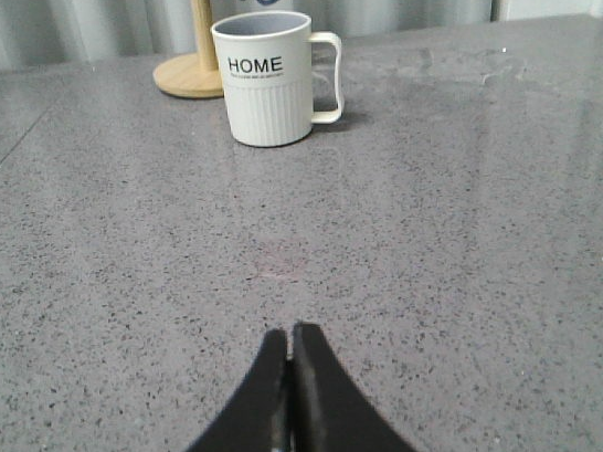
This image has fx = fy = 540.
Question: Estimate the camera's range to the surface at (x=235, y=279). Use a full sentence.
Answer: In this image, the depth of the surface at (x=235, y=279) is roughly 329 millimetres.

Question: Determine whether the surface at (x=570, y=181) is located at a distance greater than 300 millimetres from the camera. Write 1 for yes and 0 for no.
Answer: 1

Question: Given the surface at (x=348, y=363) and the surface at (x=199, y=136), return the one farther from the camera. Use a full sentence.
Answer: Out of the surface at (x=348, y=363) and the surface at (x=199, y=136), the one further from the camera is the surface at (x=199, y=136).

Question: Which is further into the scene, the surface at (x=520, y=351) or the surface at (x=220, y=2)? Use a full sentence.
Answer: Of the surface at (x=520, y=351) and the surface at (x=220, y=2), the camera is farther from the surface at (x=220, y=2).

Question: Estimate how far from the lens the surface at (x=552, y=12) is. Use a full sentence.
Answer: The surface at (x=552, y=12) sits 747 millimetres from the camera.

